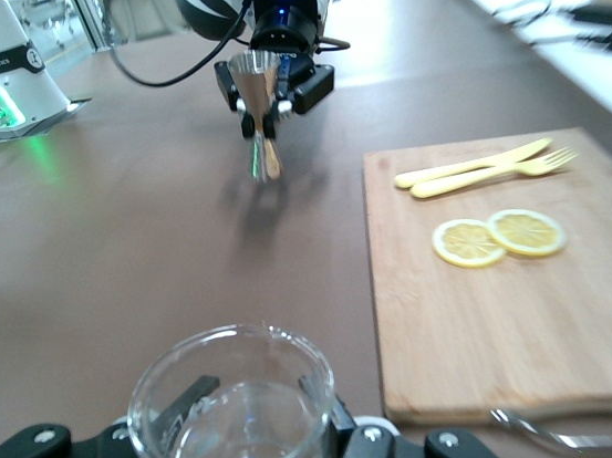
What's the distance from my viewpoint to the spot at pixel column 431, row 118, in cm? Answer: 60.1
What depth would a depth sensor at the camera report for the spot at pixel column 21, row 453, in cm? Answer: 9.9
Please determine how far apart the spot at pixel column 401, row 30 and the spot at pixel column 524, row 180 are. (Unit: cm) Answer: 71.0
